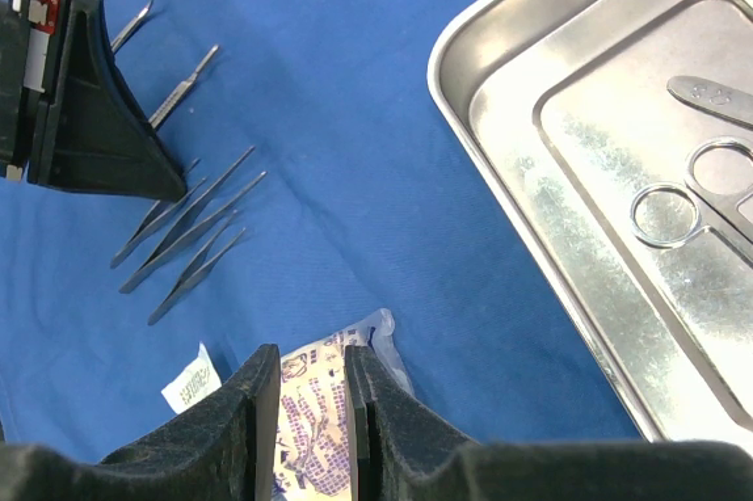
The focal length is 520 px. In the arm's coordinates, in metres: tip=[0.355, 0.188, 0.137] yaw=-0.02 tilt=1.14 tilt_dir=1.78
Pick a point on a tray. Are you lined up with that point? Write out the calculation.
Tray: pixel (550, 72)
Going straight down, the gripper lands at: (422, 371)
Gap right in the image ≈ 0.070 m
Gap up in the image ≈ 0.139 m
Image right, in the arm's axes = (cos(yaw), sin(yaw)) = (cos(-0.02), sin(-0.02)) = (1.000, -0.020)
Image up, in the arm's axes = (-sin(yaw), cos(yaw)) = (0.020, 1.000)
Move = gap right * image right + gap up * image up = 0.070 * (1.000, -0.020) + 0.139 * (0.020, 1.000) = (0.073, 0.138) m
New position = tip + move = (0.355, 0.188) + (0.073, 0.138) = (0.428, 0.326) m
Length of the move = sqrt(0.073^2 + 0.138^2) = 0.156 m
Lined up (within 0.02 m)? 0.156 >= 0.02, so no
